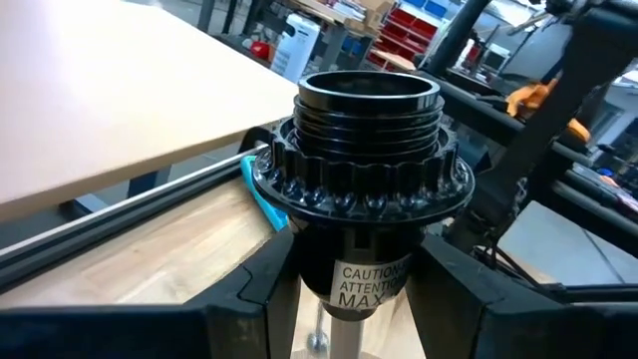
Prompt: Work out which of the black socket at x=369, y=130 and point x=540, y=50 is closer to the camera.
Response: the black socket at x=369, y=130

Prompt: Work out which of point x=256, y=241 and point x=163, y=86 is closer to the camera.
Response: point x=256, y=241

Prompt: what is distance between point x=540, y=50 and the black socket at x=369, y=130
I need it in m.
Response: about 1.115 meters

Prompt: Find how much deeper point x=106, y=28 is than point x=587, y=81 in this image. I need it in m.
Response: about 0.397 meters

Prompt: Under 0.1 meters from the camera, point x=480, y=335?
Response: yes

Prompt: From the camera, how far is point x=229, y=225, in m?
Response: about 0.405 meters

